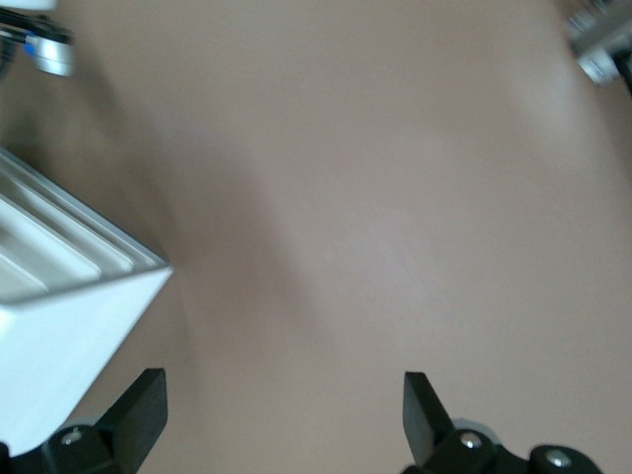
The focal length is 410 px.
Now find how far pixel (134, 210) is from the cabinet located at (51, 295).
1) 0.232 m 2) 0.139 m
1)
I'd like to know the distance between pixel (380, 341) and pixel (64, 388).
1) 0.355 m 2) 0.073 m 3) 0.033 m 4) 0.161 m
1)
closest to cam between the cabinet located at (51, 295) and pixel (235, 104)?
1) the cabinet located at (51, 295) 2) pixel (235, 104)
1)
How much distance separates the camera from pixel (134, 210)?
1) 0.315 m 2) 0.503 m
2)
